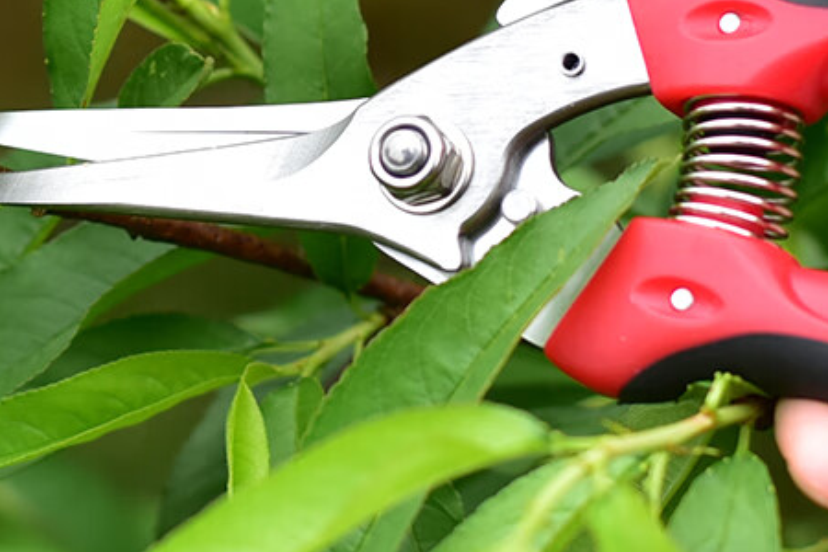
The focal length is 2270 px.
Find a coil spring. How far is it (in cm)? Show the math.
Location: (738, 166)
Endpoints: (735, 232), (742, 98)
Apparent size = √((742 − 735)² + (232 − 98)²) = 134 px
Actual size ≈ 1.6 cm
Distance = focal length × actual size ÷ apparent size = 2270 × 1.6 ÷ 134 = 27.1 cm
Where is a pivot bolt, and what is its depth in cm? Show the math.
Location: (418, 164)
Endpoints: (378, 131), (457, 195)
Apparent size = √((457 − 378)² + (195 − 131)²) = 102 px
Actual size ≈ 1.2 cm
Distance = focal length × actual size ÷ apparent size = 2270 × 1.2 ÷ 102 = 26.7 cm
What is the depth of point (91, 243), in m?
0.301
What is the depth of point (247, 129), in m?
0.285
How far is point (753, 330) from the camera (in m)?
0.262
